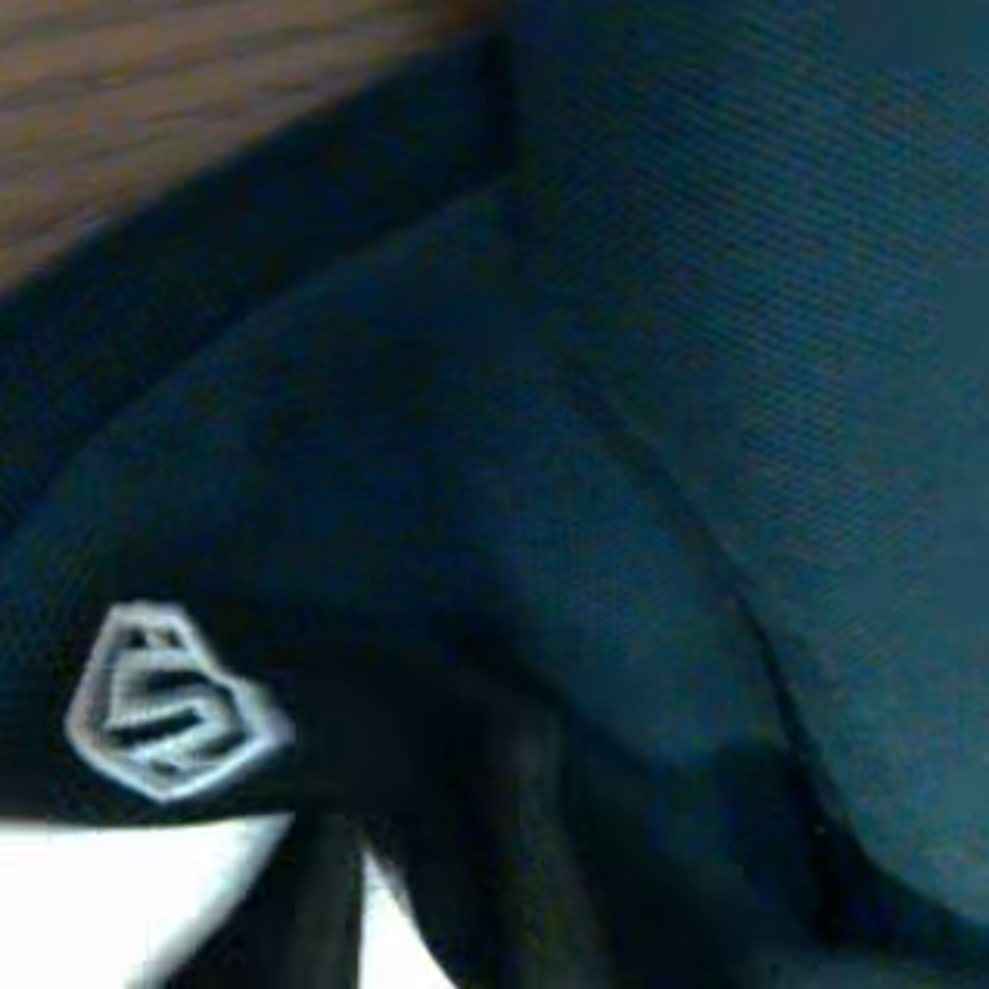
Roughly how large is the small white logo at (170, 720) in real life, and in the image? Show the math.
Real size: about 1.9 cm
Endpoints: (95, 649), (234, 782)
Size in the image = sqrt((234 - 95)^2 + (782 - 649)^2) = 192 px
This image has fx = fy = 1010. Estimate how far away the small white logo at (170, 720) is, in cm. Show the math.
Depth = focal length * real size / size in the image = 1010 * 1.9 / 192 = 10.0 cm
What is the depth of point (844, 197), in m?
0.091
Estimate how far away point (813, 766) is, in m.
0.110
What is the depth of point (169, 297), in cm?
9.3
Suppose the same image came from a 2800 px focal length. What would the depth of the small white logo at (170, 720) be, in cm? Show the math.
Depth = focal length * real size / size in the image = 2800 * 1.9 / 192 = 27.7 cm
